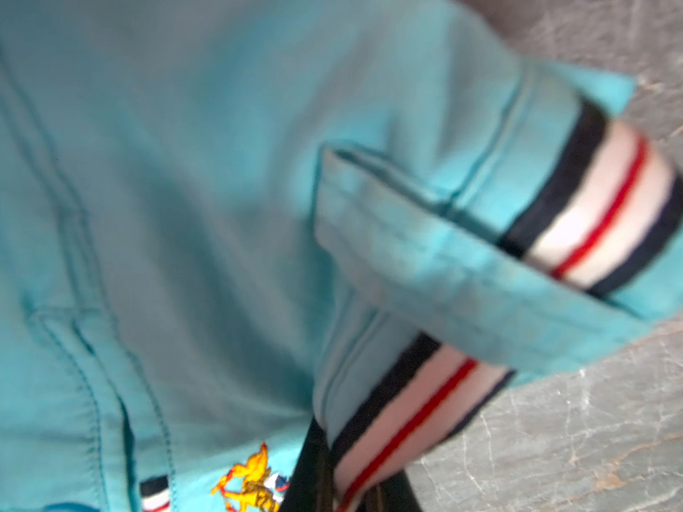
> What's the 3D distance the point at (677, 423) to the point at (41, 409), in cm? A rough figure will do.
about 21 cm
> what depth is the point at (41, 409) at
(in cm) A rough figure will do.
about 7 cm
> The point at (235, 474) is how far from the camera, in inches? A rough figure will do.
about 4 in
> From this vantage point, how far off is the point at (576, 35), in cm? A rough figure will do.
about 6 cm
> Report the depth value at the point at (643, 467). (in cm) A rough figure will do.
about 12 cm
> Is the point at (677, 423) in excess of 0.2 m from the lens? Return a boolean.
false
